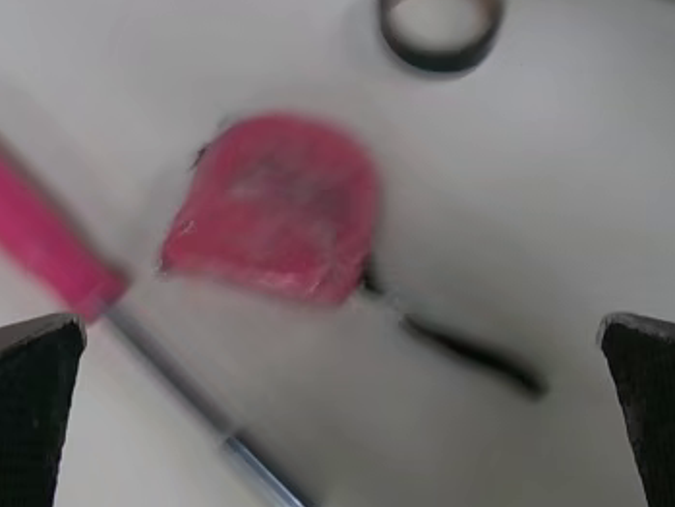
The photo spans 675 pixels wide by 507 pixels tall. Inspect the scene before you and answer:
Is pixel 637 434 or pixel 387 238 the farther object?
pixel 387 238

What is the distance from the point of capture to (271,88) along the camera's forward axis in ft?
0.853

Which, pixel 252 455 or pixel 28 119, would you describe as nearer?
pixel 252 455

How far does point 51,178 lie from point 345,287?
0.107m

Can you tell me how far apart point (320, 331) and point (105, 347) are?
6.6 centimetres

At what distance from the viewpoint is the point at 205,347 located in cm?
22.7

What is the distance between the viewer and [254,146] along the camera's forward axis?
23.4 centimetres

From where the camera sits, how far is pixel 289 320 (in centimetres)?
23.0

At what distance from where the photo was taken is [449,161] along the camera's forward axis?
248 millimetres

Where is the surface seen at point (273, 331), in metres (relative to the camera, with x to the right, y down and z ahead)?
(-0.020, 0.024, 0.228)

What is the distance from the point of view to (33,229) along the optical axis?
226mm

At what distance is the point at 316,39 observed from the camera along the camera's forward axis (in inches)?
10.50

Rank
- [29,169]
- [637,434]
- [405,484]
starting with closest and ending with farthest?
[637,434]
[405,484]
[29,169]

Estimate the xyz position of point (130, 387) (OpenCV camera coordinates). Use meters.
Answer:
(-0.062, 0.040, 0.222)

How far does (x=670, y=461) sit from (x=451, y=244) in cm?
15.2

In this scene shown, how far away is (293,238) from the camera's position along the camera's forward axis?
222mm

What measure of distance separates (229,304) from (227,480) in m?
0.053

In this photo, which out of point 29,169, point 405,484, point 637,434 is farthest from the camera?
point 29,169

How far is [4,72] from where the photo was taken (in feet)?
0.875

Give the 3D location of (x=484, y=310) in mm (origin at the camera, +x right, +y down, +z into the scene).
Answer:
(43, 17, 229)

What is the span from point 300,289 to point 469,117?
0.082 meters

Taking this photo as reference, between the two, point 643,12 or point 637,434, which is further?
point 643,12
